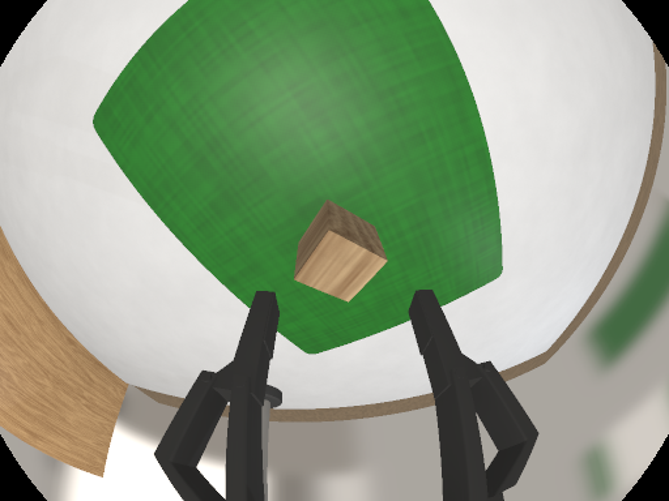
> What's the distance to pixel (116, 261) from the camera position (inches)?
6.9
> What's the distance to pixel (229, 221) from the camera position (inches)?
6.3
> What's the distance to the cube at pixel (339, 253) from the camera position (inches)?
5.2
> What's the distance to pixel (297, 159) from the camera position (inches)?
5.4
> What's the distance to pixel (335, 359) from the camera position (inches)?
11.0
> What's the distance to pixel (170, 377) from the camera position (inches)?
13.4
